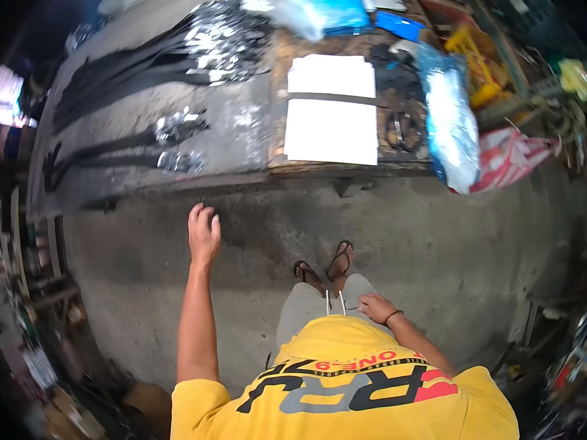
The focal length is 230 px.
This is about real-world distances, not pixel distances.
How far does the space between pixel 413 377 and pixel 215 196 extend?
1340 millimetres

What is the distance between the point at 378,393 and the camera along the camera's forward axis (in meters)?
0.18

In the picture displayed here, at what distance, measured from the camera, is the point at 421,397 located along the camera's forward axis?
15.8 centimetres

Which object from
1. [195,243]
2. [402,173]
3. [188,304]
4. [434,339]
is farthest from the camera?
[434,339]

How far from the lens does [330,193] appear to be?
130.6cm

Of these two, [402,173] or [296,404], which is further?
[402,173]

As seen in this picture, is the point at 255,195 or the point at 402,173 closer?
the point at 402,173

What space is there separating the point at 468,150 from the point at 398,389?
0.52m

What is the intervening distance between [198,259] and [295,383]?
1.145ft

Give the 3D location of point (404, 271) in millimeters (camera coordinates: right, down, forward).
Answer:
(698, 323, 1277)

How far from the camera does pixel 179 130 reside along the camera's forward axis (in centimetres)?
54.9

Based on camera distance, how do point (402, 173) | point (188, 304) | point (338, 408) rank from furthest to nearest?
point (402, 173)
point (188, 304)
point (338, 408)

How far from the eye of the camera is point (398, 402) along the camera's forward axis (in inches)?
6.31

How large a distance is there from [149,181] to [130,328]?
158.6 cm

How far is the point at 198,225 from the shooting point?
19.39 inches

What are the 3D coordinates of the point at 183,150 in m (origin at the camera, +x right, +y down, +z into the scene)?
(-0.314, -0.199, 0.568)

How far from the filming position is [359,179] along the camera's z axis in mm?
1274

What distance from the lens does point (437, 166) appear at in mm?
478

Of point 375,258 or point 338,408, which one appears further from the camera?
point 375,258

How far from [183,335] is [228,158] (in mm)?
431

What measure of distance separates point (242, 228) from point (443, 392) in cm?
128.0

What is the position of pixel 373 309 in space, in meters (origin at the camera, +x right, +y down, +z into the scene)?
(0.216, 0.243, 0.552)

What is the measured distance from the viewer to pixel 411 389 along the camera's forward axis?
0.17 metres
